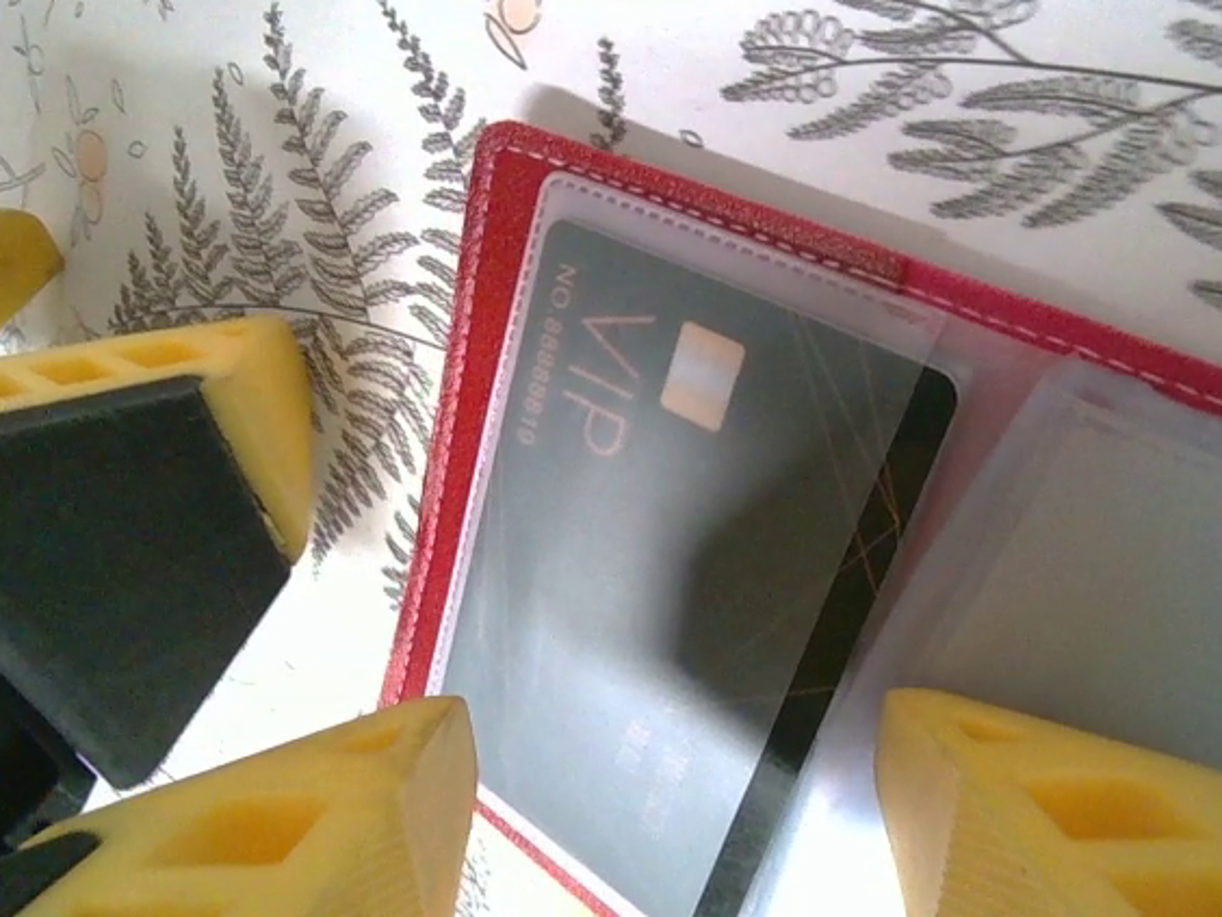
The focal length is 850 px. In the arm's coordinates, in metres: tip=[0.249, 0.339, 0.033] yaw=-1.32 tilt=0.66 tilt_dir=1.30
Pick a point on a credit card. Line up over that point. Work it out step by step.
Credit card: pixel (711, 465)
Going straight down, the gripper lands at: (742, 681)
Gap right in the image ~ -0.003 m
Gap up in the image ~ 0.027 m
Image right, in the arm's axes = (cos(yaw), sin(yaw)) = (cos(-1.32), sin(-1.32)) = (0.248, -0.969)
Image up, in the arm's axes = (-sin(yaw), cos(yaw)) = (0.969, 0.248)
Move = gap right * image right + gap up * image up = -0.003 * (0.248, -0.969) + 0.027 * (0.969, 0.248) = (0.025, 0.010) m
Target = tip + move = (0.249, 0.339) + (0.025, 0.010) = (0.274, 0.349) m
Length of the move = sqrt(0.025**2 + 0.010**2) = 0.027 m
Already lined up (within 0.02 m)? 0.027 >= 0.02, so no
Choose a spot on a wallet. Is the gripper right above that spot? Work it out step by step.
Wallet: pixel (770, 473)
Going straight down, the gripper lands at: (742, 681)
Gap right in the image ~ 0.005 m
Gap up in the image ~ 0.027 m
Image right, in the arm's axes = (cos(yaw), sin(yaw)) = (cos(-1.32), sin(-1.32)) = (0.248, -0.969)
Image up, in the arm's axes = (-sin(yaw), cos(yaw)) = (0.969, 0.248)
Move = gap right * image right + gap up * image up = 0.005 * (0.248, -0.969) + 0.027 * (0.969, 0.248) = (0.027, 0.002) m
Target = tip + move = (0.249, 0.339) + (0.027, 0.002) = (0.276, 0.341) m
Length of the move = sqrt(0.027**2 + 0.002**2) = 0.027 m
Lined up (within 0.02 m)? 0.027 >= 0.02, so no
